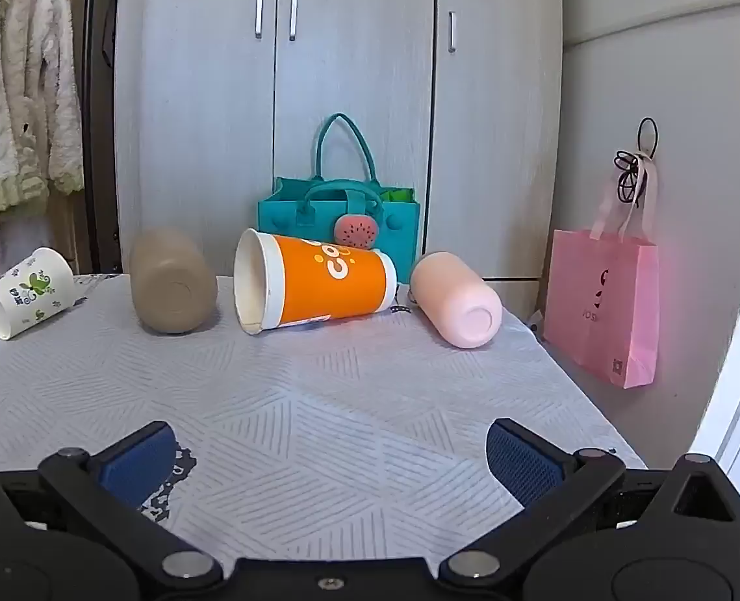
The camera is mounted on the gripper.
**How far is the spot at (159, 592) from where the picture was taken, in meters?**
0.05 meters

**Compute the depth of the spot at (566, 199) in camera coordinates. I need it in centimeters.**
118 centimeters

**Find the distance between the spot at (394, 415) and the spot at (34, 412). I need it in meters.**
0.25 meters

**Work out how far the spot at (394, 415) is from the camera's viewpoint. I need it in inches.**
12 inches

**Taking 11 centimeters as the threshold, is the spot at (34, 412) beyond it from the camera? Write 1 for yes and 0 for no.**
1

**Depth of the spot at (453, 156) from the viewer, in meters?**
1.10 meters

